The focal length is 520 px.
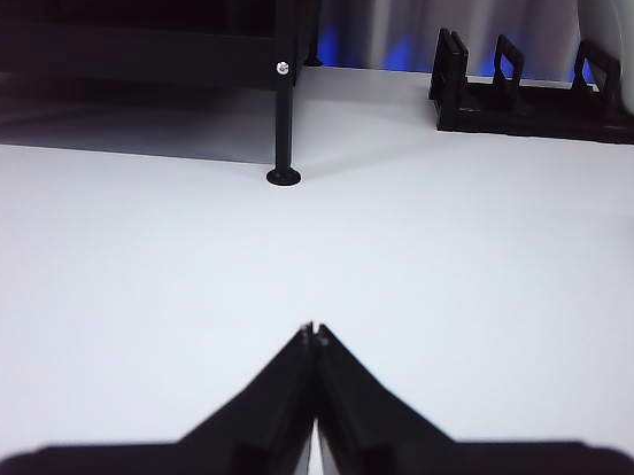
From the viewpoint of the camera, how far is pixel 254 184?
43.6 centimetres

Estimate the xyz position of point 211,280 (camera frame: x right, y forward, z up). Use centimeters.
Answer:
(-6.6, 32.7, -2.7)

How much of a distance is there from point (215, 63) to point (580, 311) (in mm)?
299

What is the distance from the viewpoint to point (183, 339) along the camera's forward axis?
0.931 feet

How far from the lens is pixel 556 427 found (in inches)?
9.71

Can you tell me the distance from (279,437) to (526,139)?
0.526 m

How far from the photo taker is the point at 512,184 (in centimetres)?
45.3

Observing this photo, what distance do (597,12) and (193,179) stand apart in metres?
0.434

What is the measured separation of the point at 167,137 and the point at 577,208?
0.372 m

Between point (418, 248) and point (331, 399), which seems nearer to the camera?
point (331, 399)

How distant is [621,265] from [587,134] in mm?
232

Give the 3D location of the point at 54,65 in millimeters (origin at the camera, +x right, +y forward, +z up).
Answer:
(-197, 392, 129)

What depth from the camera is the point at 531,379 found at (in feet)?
0.887

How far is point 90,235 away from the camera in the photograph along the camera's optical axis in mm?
364

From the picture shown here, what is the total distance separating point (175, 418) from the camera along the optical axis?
242mm

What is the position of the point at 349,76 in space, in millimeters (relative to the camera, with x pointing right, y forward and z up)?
(44, 703, 217)

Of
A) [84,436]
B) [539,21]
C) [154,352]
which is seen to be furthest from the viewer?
[539,21]

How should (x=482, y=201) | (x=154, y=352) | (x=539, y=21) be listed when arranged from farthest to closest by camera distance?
(x=539, y=21)
(x=482, y=201)
(x=154, y=352)

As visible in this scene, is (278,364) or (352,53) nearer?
(278,364)

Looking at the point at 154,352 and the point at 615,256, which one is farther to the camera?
the point at 615,256

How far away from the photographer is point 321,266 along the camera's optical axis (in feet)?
1.127

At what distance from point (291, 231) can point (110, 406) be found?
0.575 ft

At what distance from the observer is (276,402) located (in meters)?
0.090
